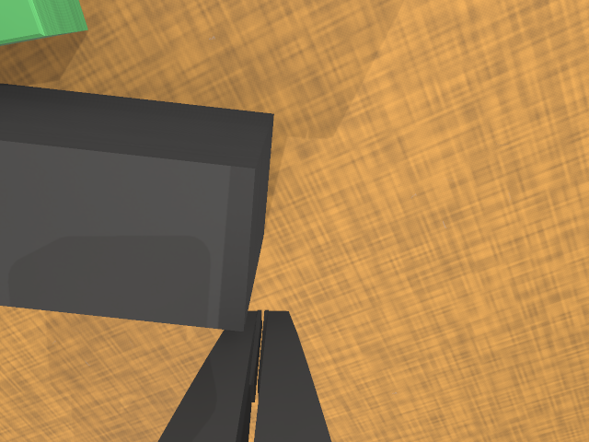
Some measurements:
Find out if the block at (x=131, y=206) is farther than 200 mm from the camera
No.
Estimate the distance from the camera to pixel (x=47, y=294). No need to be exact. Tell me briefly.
Around 127 mm.
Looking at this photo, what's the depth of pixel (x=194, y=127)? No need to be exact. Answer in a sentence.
It's roughly 136 mm from the lens.
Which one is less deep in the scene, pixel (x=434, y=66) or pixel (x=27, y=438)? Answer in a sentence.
Pixel (x=434, y=66) is nearer.
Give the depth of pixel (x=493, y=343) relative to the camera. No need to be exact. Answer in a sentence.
It's roughly 199 mm from the lens.
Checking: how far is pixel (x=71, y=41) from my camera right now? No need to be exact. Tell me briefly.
Approximately 154 mm.
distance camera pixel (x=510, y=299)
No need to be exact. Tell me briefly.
Depth: 190 mm.
